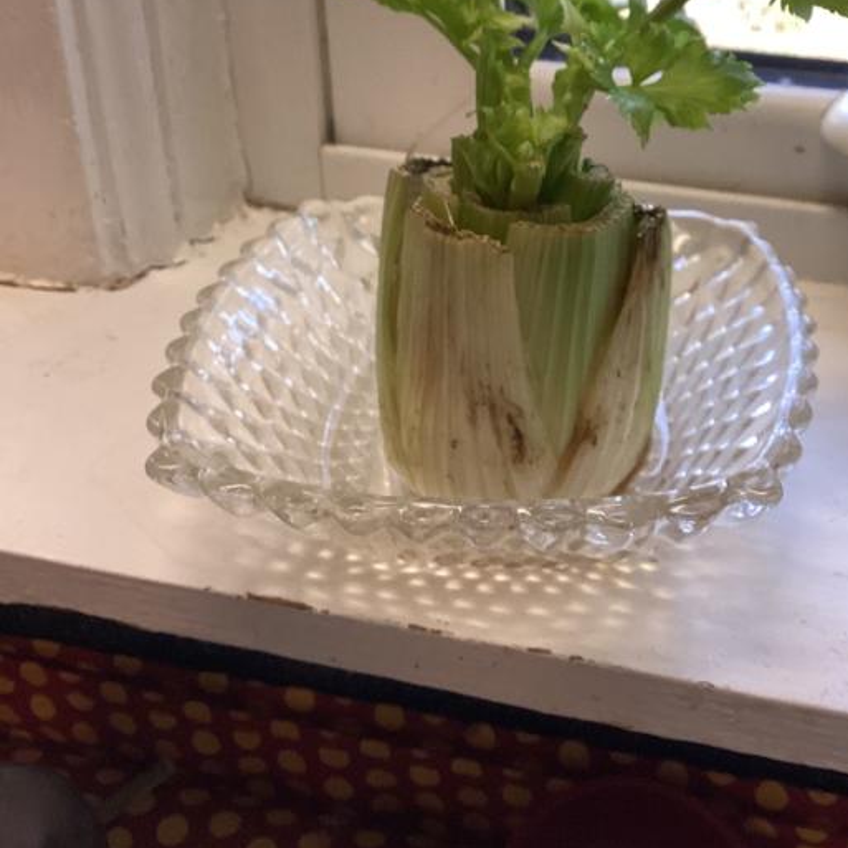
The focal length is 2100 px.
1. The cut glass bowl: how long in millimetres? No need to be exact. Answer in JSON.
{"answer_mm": 162}
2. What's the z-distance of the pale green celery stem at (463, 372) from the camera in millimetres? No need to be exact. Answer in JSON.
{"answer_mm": 472}
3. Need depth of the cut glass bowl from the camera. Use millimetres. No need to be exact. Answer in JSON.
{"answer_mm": 535}
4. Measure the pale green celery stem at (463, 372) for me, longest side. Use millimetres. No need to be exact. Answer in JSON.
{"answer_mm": 65}
